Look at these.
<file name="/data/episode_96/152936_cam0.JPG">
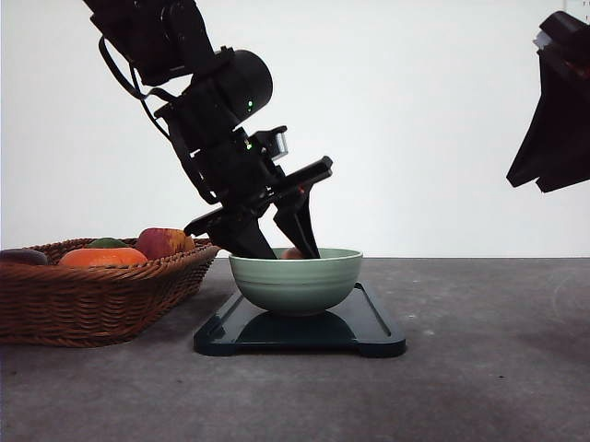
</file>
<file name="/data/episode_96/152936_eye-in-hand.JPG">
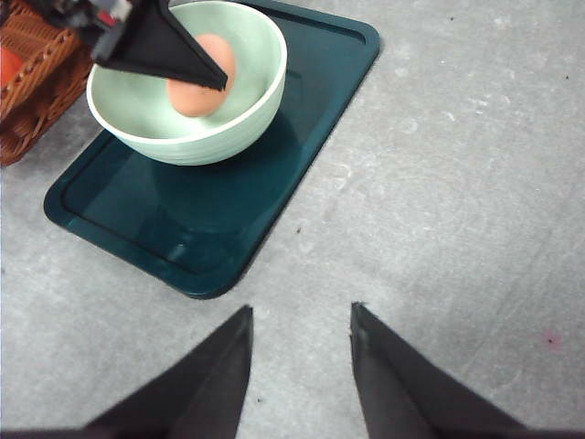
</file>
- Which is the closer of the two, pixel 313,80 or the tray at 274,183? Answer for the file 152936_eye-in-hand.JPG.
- the tray at 274,183
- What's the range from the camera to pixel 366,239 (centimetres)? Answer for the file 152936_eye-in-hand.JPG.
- approximately 26.9 cm
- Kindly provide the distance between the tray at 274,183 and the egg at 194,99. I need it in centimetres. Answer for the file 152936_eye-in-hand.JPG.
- approximately 7.8 cm
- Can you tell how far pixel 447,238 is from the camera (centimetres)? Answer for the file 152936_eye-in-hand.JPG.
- approximately 26.4 cm
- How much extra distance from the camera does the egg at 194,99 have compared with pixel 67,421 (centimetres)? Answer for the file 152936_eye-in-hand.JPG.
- approximately 4.7 cm
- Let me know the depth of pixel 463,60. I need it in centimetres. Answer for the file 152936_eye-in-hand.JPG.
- approximately 33.5 cm
